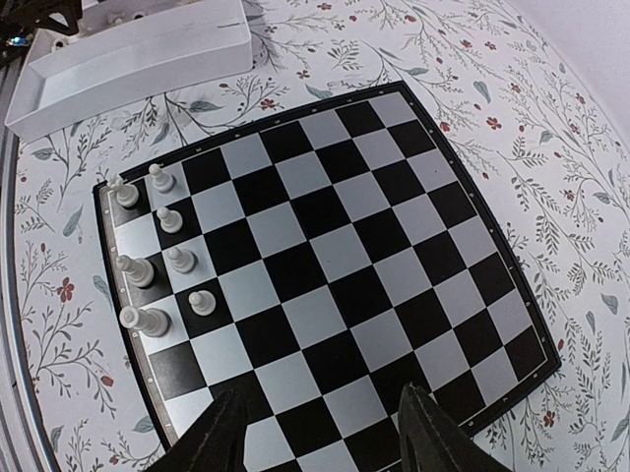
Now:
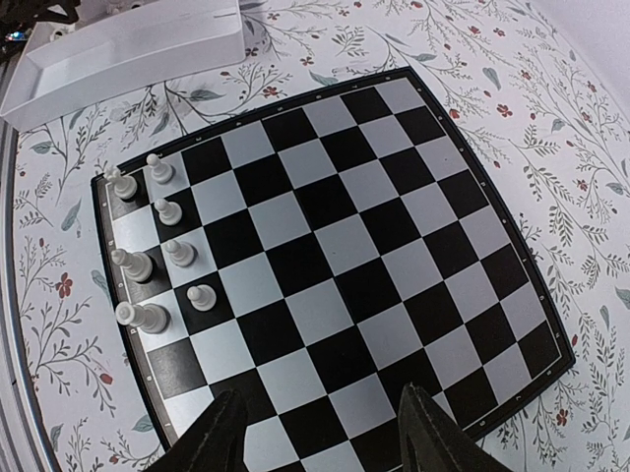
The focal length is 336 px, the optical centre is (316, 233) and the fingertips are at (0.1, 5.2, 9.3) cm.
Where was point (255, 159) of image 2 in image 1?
[253, 170]
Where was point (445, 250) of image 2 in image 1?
[434, 258]
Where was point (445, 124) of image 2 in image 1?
[435, 137]
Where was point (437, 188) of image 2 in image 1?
[427, 199]
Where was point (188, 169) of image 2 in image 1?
[188, 179]
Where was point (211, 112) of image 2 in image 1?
[210, 123]
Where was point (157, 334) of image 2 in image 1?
[159, 338]
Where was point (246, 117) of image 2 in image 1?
[244, 129]
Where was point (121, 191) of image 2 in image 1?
[123, 199]
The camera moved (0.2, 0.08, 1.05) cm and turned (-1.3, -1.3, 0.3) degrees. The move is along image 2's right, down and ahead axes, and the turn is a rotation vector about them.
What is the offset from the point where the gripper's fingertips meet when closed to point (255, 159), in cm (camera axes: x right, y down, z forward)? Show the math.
Same point in image 1: (253, 170)
Lens distortion: small
With the camera's turn undone = (253, 170) rotated by (1.3, 1.3, -0.3) degrees = (260, 163)
Shift in x = 260 - 255 = 5 px, too small to triangulate
Estimated depth: about 22.5 cm
Right of the camera: about -4.3 cm
Down from the camera: about -5.2 cm
From the fingertips = (right, down, depth) - fingertips = (-4.3, -5.2, 22.5) - (0.1, 5.2, 9.3) = (-4.4, -10.4, 13.2) cm
Between the fingers? no
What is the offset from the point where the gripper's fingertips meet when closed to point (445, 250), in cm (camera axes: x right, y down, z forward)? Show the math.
Same point in image 1: (434, 258)
Lens distortion: small
With the camera's turn undone = (434, 258) rotated by (1.3, 1.3, -0.3) degrees = (443, 250)
Shift in x = 443 - 445 = -2 px, too small to triangulate
Estimated depth: about 20.9 cm
Right of the camera: about 8.4 cm
Down from the camera: about 1.1 cm
From the fingertips = (right, down, depth) - fingertips = (8.4, 1.1, 20.9) - (0.1, 5.2, 9.3) = (8.3, -4.1, 11.6) cm
Between the fingers? no
